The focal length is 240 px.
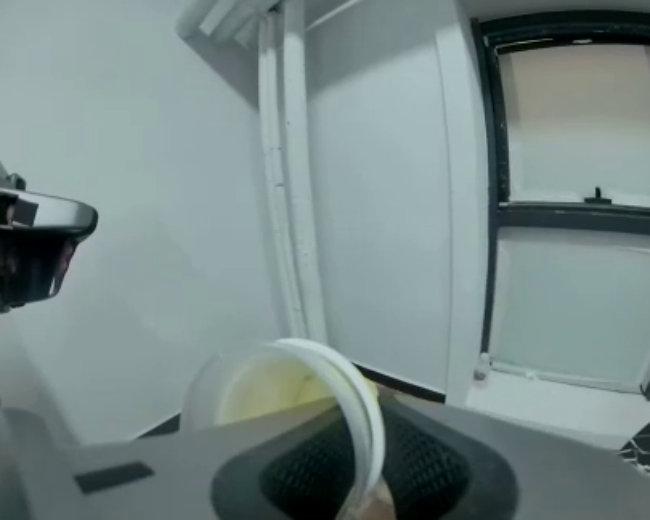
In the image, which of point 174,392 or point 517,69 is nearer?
point 517,69

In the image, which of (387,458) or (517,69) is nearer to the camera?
(387,458)

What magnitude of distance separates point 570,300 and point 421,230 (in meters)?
0.72

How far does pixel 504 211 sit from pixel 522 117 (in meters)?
0.40

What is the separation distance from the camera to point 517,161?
0.77m

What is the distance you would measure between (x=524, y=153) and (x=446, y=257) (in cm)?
56.4

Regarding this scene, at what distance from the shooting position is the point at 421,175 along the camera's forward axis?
31.47 inches

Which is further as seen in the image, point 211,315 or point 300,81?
point 211,315

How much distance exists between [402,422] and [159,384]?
134.3 centimetres

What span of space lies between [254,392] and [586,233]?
1.15 m

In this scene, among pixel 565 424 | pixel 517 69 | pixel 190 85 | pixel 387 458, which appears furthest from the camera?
pixel 190 85

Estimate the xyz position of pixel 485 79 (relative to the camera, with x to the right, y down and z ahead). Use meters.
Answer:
(0.600, -0.740, 0.720)

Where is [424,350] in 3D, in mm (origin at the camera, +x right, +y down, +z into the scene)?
(419, 390, 938)

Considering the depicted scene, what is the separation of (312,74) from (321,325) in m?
1.19

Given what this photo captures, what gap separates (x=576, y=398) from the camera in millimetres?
594

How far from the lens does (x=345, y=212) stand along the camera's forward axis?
1.08 metres

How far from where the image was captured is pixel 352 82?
905mm

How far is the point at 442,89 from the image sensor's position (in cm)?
67.2

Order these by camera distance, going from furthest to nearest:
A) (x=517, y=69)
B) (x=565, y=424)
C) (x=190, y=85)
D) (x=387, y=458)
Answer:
1. (x=190, y=85)
2. (x=517, y=69)
3. (x=565, y=424)
4. (x=387, y=458)

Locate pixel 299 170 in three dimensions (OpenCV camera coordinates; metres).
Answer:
(-0.105, -0.347, 0.939)

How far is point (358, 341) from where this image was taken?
120.1 centimetres

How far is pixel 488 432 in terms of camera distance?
0.182 feet

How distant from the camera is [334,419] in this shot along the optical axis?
7.8 cm
